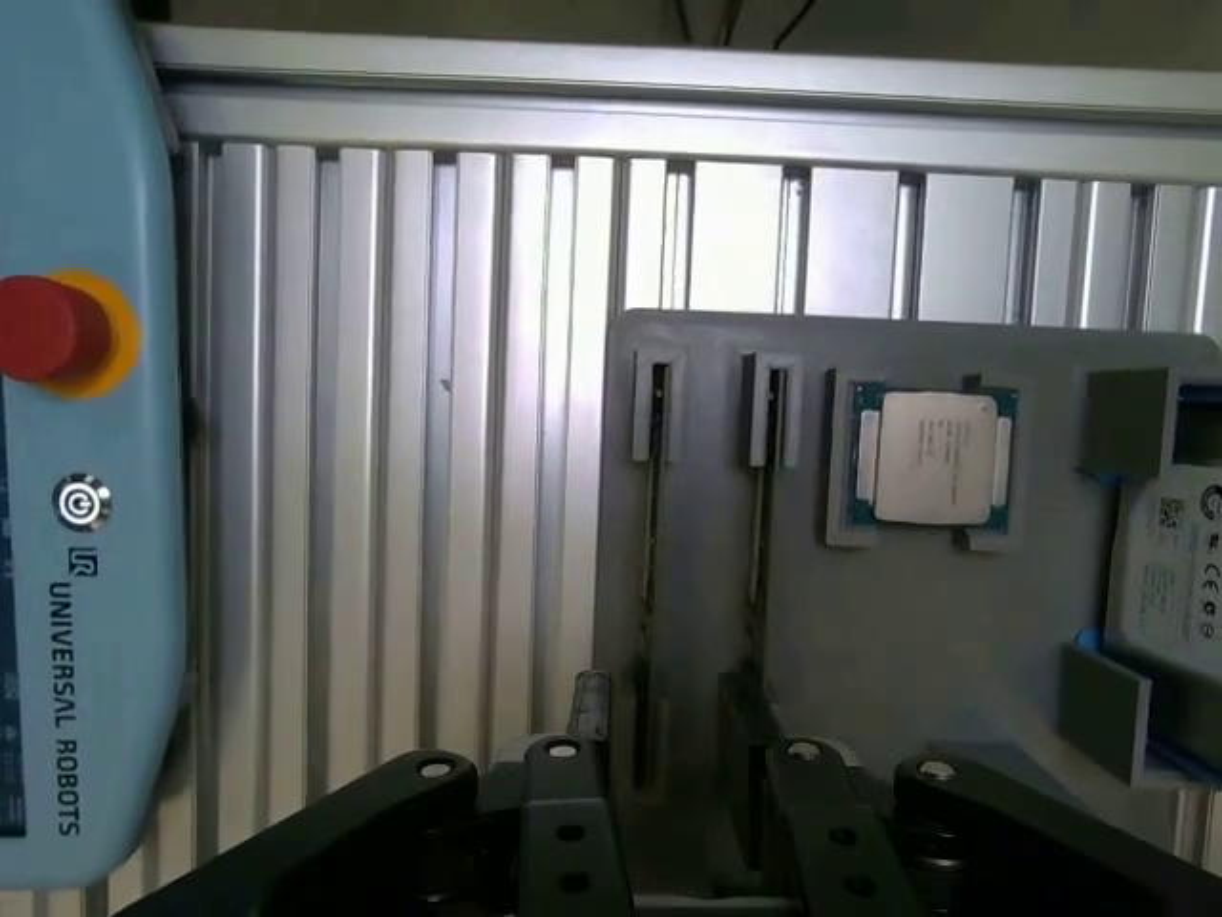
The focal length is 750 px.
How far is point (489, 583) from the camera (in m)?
0.265
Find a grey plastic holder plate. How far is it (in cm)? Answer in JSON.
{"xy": [909, 640], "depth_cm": 25.7}
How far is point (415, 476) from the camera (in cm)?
26.3
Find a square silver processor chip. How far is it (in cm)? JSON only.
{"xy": [936, 457], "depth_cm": 24.0}
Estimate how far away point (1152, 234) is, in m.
0.257
